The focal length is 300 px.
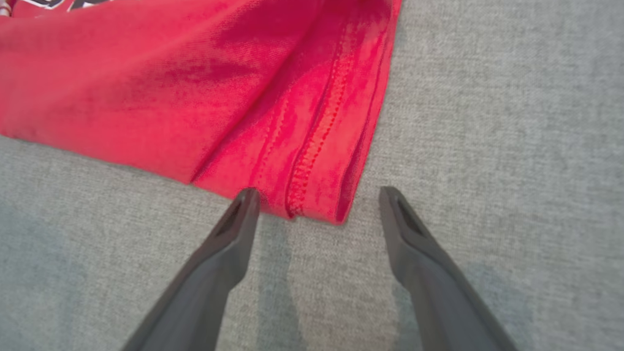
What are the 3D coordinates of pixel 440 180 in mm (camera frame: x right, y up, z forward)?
(43, -2, 102)

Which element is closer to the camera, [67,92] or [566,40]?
[566,40]

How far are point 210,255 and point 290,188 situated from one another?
0.135 feet

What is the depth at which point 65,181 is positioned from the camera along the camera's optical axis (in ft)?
0.494

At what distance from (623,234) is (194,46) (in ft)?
0.497

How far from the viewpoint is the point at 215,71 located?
115 mm

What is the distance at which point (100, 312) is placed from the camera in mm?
129

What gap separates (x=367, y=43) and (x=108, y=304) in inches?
6.08

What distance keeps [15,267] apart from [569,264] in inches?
9.51

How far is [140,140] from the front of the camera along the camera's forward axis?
0.126 metres

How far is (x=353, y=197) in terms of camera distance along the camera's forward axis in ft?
0.356

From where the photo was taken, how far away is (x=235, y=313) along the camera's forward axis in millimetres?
112

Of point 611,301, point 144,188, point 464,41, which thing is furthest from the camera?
point 144,188

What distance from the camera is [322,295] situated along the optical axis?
4.10 inches

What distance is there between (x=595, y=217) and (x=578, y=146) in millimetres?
22

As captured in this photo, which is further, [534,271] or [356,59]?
[356,59]

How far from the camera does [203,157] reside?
120 mm

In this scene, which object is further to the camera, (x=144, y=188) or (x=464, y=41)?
(x=144, y=188)

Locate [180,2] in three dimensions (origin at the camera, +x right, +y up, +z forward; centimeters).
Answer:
(-5.6, 7.3, 12.4)

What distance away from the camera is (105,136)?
13.3cm

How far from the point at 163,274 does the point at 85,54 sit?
12.3cm

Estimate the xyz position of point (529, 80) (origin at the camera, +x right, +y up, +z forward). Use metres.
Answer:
(0.075, 0.033, 0.102)

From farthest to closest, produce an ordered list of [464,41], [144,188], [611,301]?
[144,188], [464,41], [611,301]
